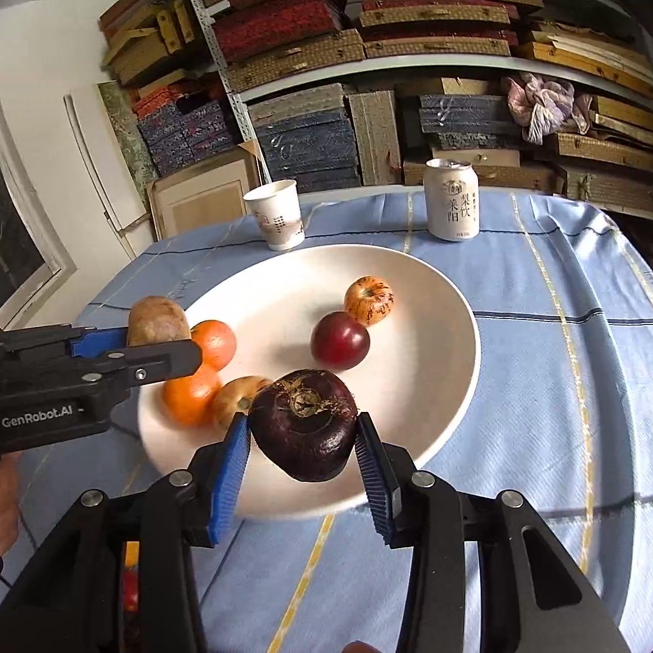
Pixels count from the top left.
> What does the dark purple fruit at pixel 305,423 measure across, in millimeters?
around 41 millimeters
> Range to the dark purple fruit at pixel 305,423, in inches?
around 4.4 inches
